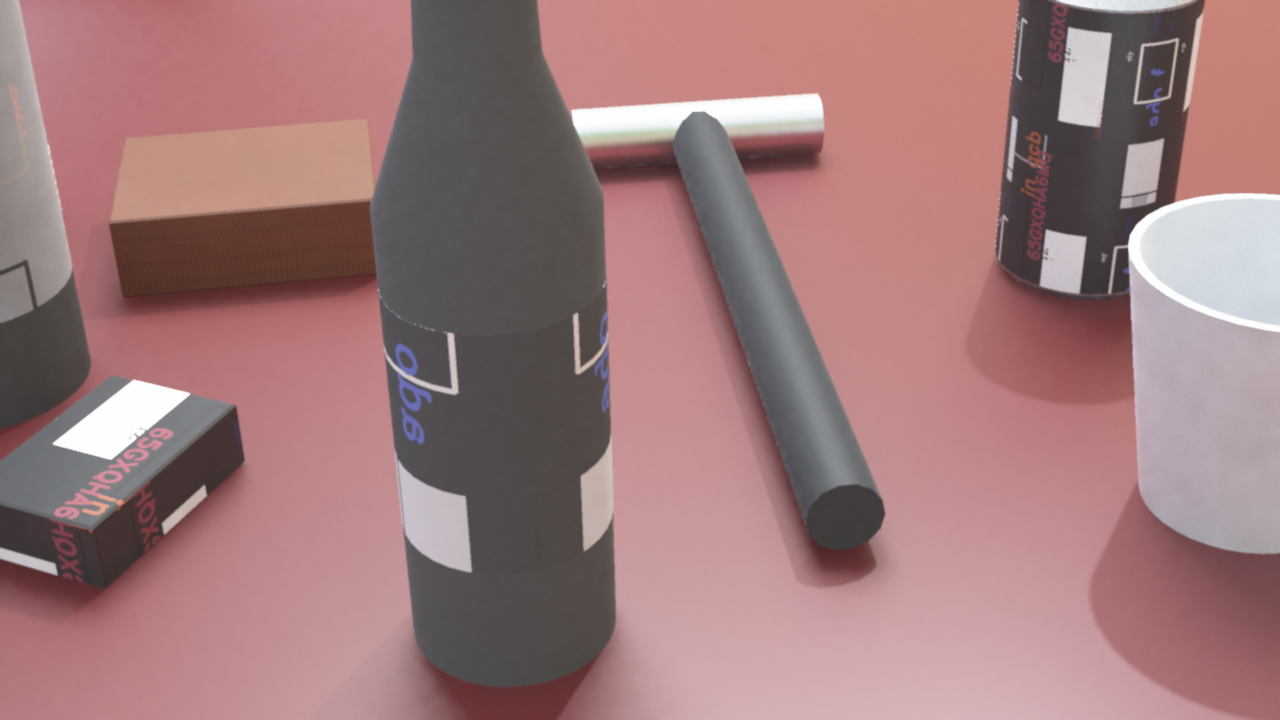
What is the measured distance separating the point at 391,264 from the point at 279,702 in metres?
0.137

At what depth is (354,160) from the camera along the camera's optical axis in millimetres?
737

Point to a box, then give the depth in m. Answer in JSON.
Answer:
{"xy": [244, 207], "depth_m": 0.702}

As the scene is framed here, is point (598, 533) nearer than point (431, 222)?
No

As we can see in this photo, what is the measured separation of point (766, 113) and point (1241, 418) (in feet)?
1.049

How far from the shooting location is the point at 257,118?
2.822 feet

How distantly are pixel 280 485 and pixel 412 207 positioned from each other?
18.5 cm

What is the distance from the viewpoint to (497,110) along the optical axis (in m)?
0.434

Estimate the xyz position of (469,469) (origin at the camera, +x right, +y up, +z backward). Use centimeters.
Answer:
(-4.5, -2.9, -47.4)

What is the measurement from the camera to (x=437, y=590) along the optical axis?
50.2cm

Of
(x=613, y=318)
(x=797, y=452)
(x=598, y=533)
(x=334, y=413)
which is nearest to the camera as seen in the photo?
(x=598, y=533)

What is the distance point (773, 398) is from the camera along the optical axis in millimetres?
603

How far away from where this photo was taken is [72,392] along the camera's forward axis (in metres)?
0.649

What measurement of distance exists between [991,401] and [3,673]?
0.336 meters

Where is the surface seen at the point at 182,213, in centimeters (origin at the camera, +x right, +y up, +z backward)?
(-17.6, 5.6, -69.8)

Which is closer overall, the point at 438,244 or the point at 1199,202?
the point at 438,244

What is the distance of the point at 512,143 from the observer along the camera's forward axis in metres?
0.437

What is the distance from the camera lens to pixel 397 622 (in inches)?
21.13
